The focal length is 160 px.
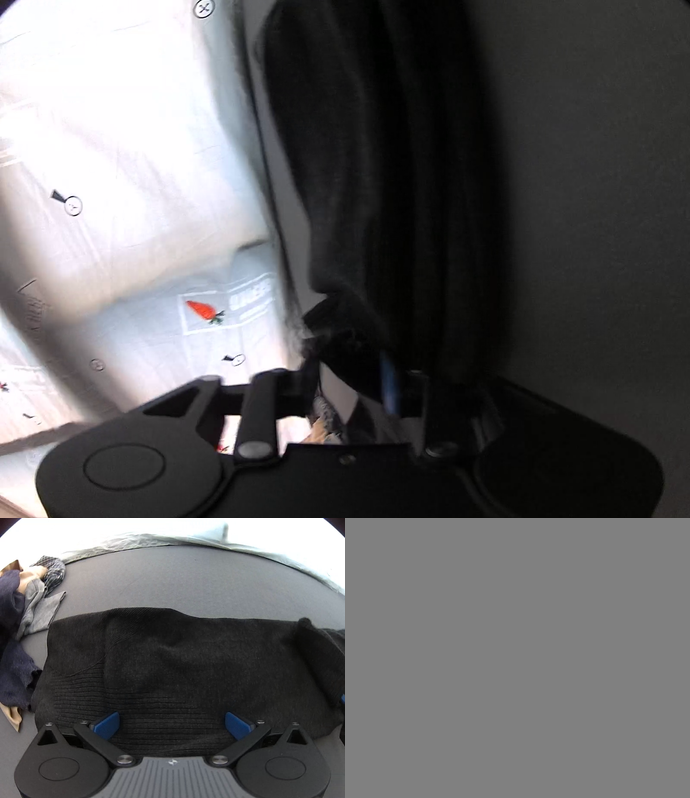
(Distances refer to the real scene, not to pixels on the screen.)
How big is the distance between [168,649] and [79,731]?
113mm

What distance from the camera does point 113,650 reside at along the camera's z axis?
15.4 cm

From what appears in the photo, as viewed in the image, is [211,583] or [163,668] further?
[211,583]

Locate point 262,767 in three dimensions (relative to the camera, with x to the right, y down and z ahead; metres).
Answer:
(0.037, 0.038, 0.050)

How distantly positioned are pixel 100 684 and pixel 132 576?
0.691ft

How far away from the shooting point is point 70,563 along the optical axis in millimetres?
317

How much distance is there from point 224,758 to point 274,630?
18.2 centimetres

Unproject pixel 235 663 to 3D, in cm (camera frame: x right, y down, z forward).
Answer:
(6.5, -1.1, 15.9)

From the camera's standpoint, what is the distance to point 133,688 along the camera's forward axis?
0.481 ft

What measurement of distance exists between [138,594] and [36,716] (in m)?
0.225

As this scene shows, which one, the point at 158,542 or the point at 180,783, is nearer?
the point at 180,783

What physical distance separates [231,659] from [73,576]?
38.9 centimetres

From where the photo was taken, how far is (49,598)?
24.4 cm

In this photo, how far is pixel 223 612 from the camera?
0.200 m

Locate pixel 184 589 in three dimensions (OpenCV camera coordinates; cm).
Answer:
(1.9, -13.0, 22.1)

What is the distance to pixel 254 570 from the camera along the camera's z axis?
0.241m

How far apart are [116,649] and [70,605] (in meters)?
0.185

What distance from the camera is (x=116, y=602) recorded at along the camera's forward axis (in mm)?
221

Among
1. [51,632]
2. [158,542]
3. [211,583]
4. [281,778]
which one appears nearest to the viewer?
[281,778]

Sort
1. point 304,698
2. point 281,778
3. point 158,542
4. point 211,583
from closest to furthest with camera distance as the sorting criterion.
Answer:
point 281,778 → point 304,698 → point 211,583 → point 158,542

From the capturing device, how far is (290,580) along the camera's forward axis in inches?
9.25

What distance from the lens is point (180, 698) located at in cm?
14.8

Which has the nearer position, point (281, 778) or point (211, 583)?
point (281, 778)
